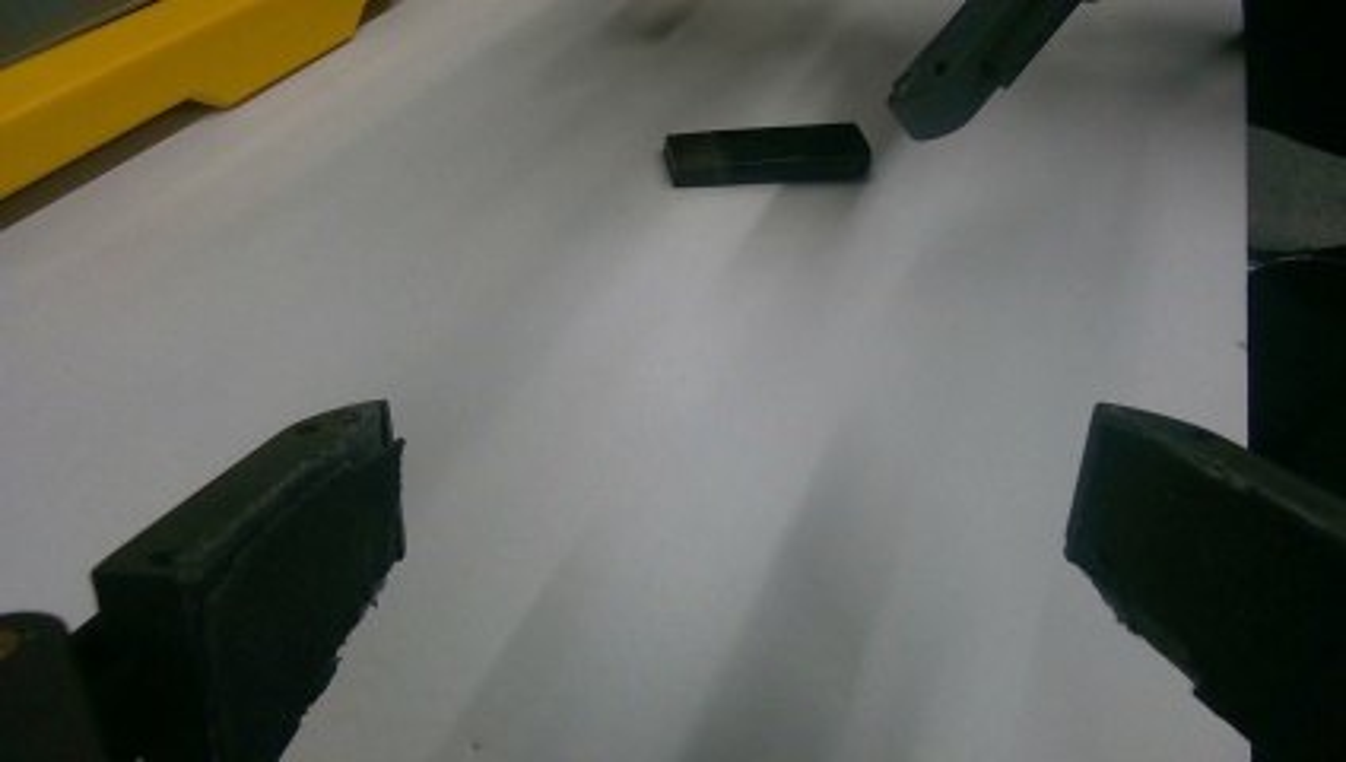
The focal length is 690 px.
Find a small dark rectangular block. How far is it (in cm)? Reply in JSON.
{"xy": [820, 150], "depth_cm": 20.6}
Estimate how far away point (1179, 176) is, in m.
0.239
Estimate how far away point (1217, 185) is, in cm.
23.9
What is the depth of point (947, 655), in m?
0.137
